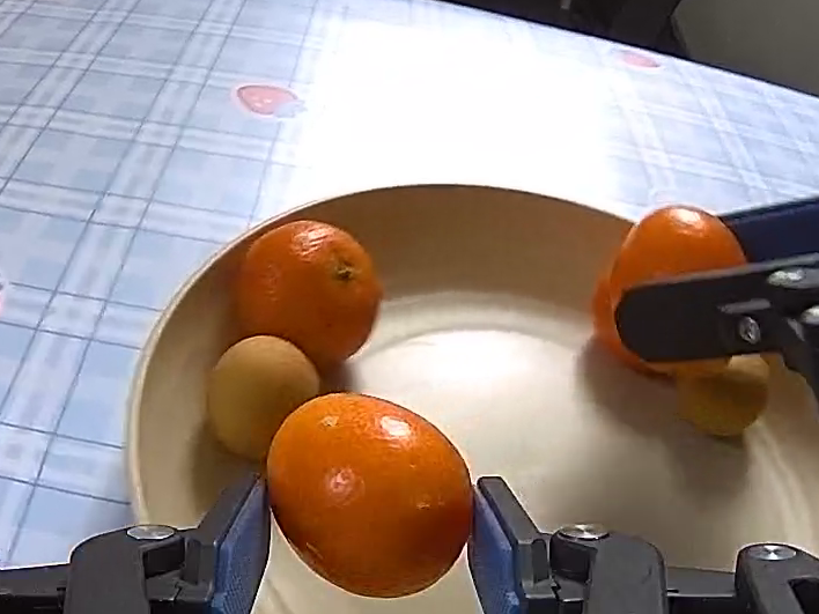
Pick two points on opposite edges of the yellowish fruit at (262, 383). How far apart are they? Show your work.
Actual size ≈ 2.7 cm
Opposite edges: (218, 438), (293, 346)
Size in the image = √((293 - 218)² + (438 - 346)²) = 119 px
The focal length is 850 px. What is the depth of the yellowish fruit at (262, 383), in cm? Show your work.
Depth = focal length × actual size / size in the image = 850 × 2.7 / 119 = 19.3 cm
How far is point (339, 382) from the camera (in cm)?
22.0
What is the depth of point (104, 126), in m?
0.304
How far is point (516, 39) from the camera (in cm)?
43.5
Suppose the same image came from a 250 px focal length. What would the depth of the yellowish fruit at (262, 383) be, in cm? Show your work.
Depth = focal length × actual size / size in the image = 250 × 2.7 / 119 = 5.7 cm
